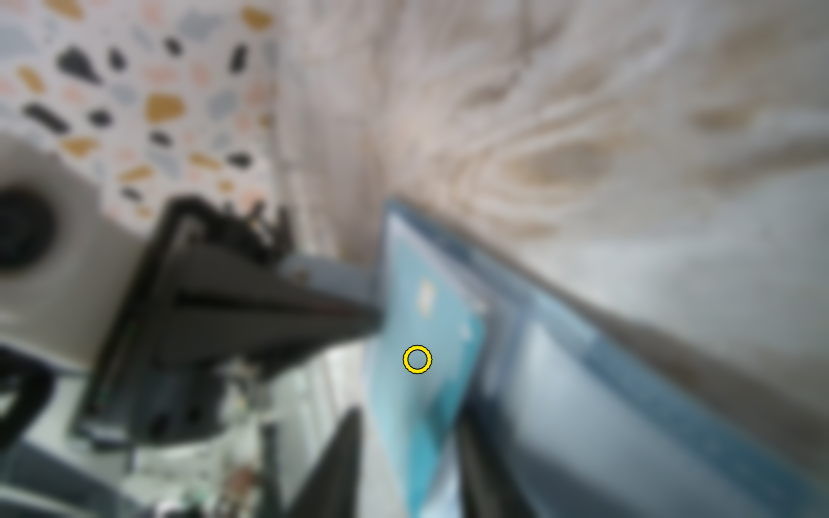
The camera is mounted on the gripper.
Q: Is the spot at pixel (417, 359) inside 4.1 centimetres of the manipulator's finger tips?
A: Yes
